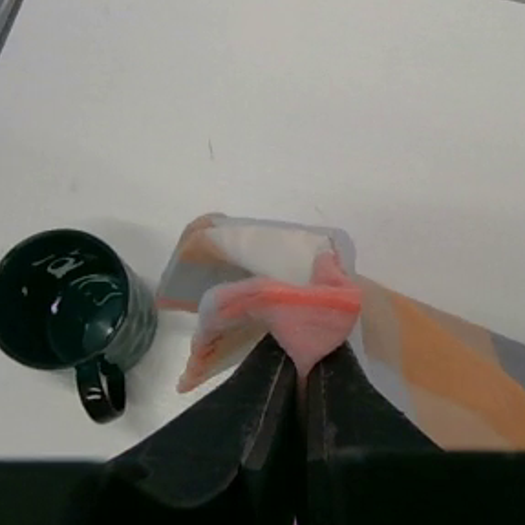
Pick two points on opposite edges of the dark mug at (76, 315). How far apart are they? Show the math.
True size ≈ 10.8 cm
Endpoints: (2, 259), (137, 360)
Apparent size = √((137 − 2)² + (360 − 259)²) = 169 px
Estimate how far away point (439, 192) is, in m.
0.545
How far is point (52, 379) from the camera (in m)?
0.507
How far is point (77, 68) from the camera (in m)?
0.582
